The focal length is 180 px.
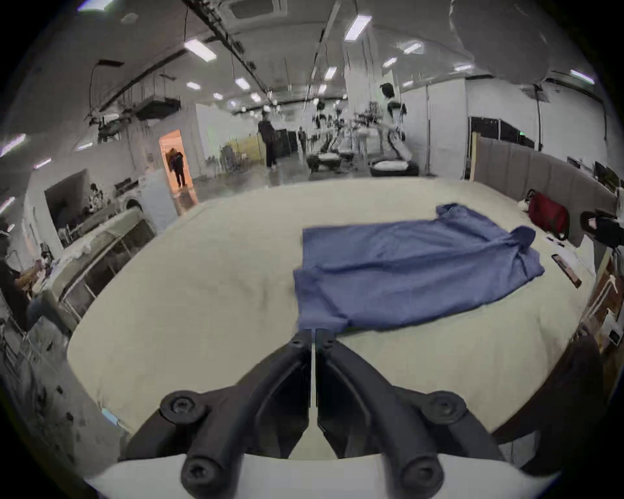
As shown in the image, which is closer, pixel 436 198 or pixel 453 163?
pixel 436 198

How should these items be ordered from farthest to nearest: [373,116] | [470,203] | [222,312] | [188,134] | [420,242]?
[188,134]
[373,116]
[470,203]
[420,242]
[222,312]

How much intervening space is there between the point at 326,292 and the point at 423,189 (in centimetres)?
81.2

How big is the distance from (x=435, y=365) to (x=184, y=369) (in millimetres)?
356

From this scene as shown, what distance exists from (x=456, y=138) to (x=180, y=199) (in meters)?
6.03

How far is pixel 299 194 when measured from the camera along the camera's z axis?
33.30 inches

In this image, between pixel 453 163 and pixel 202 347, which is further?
pixel 453 163

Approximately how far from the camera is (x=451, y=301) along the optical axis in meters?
0.24

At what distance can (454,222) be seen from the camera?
17.01 inches

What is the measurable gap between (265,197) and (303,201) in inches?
10.08

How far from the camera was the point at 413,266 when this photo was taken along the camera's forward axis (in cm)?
32.8

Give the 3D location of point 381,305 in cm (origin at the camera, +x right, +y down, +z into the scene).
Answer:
(10.6, 8.5, 26.3)

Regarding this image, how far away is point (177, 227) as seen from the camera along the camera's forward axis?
732 millimetres

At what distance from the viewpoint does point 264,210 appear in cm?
72.1

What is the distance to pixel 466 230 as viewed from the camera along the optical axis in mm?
404

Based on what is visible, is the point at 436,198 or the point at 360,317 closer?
the point at 360,317

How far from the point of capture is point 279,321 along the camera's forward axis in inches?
10.66

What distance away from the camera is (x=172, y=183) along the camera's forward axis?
5616 millimetres

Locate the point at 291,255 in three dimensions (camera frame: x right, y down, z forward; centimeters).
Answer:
(-4.8, 1.1, 42.1)

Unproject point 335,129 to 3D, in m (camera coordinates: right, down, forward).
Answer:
(0.466, -2.432, 3.202)

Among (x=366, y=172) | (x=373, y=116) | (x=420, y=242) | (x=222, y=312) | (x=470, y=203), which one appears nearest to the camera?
(x=222, y=312)

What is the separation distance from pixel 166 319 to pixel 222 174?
694.0 cm

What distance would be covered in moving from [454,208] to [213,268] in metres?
0.72
